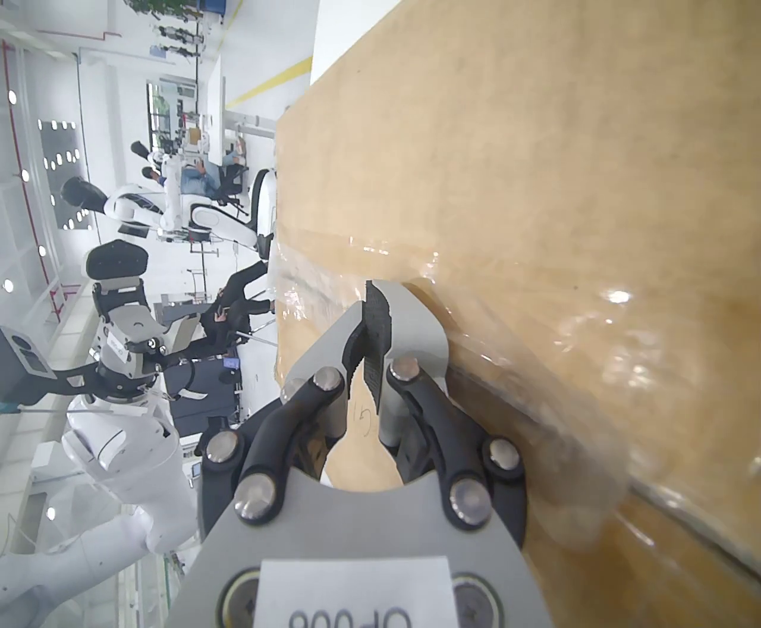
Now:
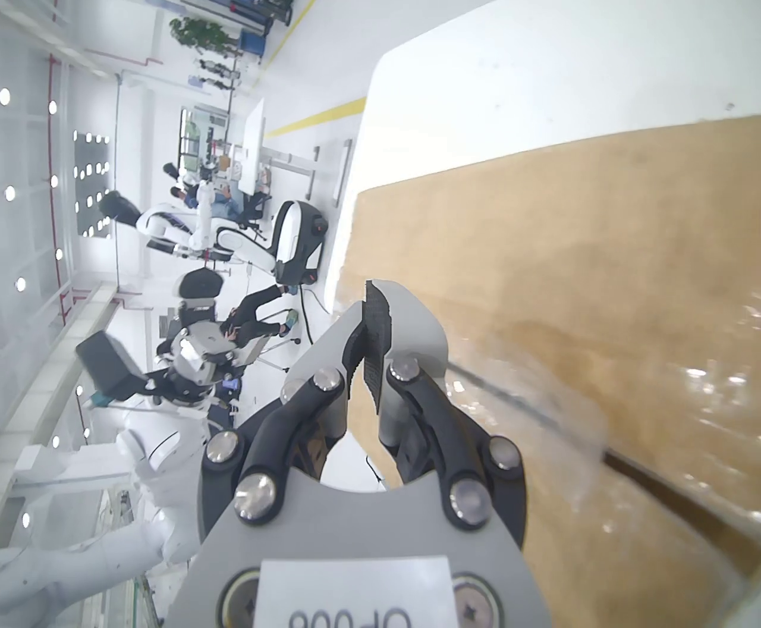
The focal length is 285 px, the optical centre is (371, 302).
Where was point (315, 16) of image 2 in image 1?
out of view
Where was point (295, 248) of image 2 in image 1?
[274, 220]
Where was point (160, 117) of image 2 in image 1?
[124, 94]
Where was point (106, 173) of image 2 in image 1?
[77, 161]
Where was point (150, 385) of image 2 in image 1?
[77, 382]
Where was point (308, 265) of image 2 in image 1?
hidden
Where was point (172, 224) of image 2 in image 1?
[141, 205]
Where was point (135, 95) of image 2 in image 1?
[96, 73]
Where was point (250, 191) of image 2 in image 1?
[220, 162]
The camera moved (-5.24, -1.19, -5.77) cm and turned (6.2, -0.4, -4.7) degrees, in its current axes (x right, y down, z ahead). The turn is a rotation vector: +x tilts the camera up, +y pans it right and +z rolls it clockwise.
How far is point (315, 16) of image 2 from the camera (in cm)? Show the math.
Match in image 1: out of view, so can't triangulate
Estimated depth ≈ 295.7 cm
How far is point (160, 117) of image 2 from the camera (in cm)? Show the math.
Match in image 1: (124, 94)
Lens distortion: too large to triangulate
Estimated depth ≈ 545.2 cm
